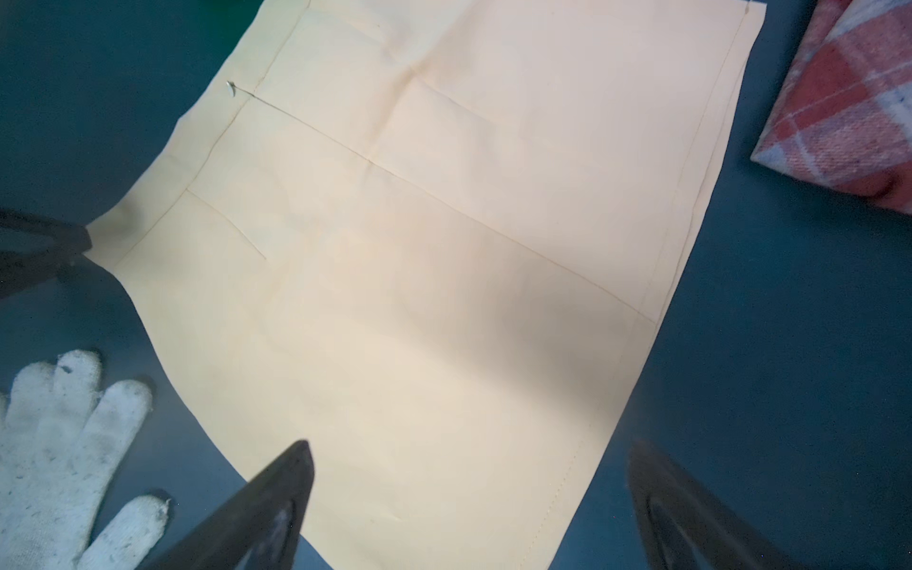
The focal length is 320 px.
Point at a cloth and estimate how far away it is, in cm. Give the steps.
Pixel: (394, 246)
Edge pixels: (123, 284), (673, 284)
Size in the image = 673 − 123 = 550 px
Real size ≈ 41.1 cm
Depth = focal length × real size / size in the image = 320 × 41.1 / 550 = 23.9 cm
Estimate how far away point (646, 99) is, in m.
0.249
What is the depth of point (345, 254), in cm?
23.6
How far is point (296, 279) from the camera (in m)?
0.236
